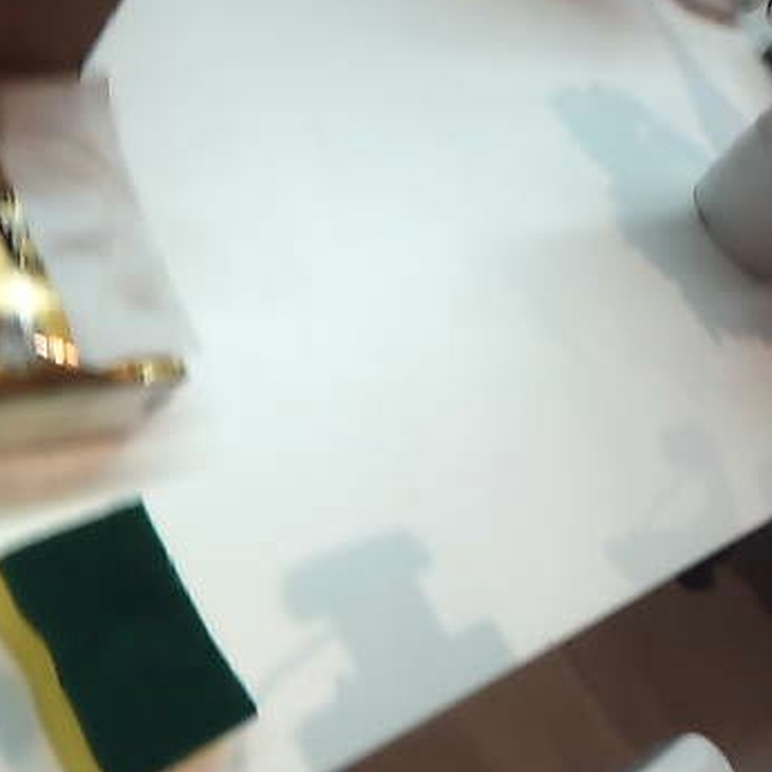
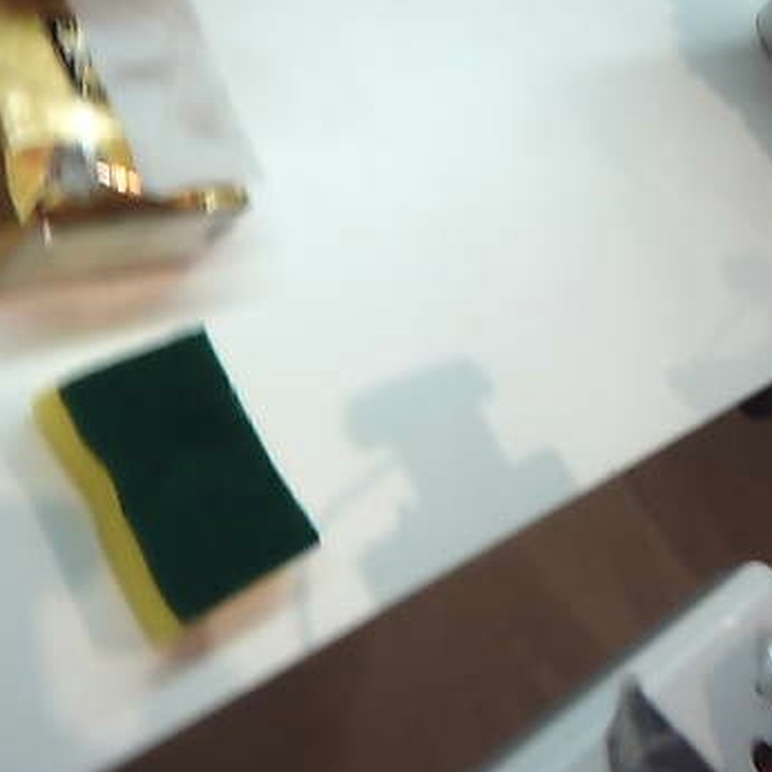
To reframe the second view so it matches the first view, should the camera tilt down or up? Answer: up
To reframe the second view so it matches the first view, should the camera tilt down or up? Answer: up
